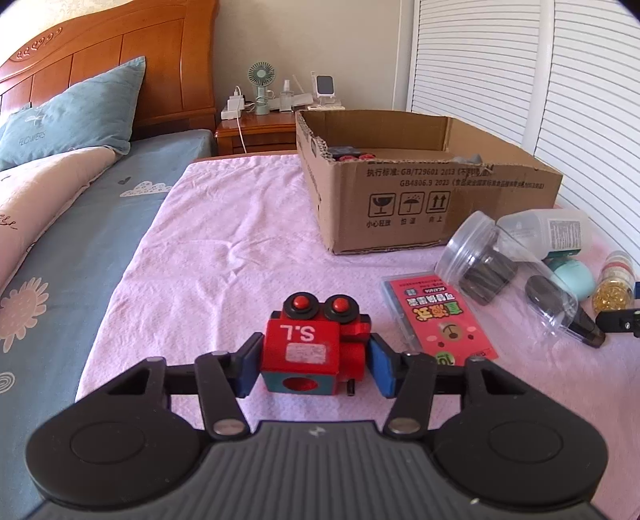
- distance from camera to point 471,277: 6.5 inches
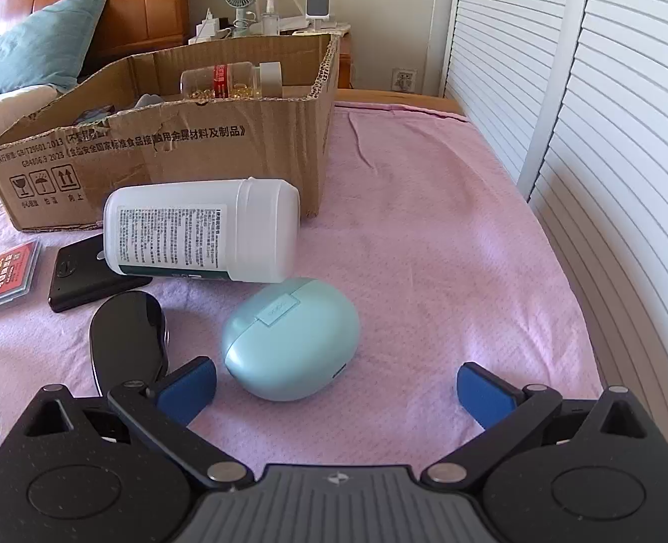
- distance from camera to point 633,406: 2.5 inches
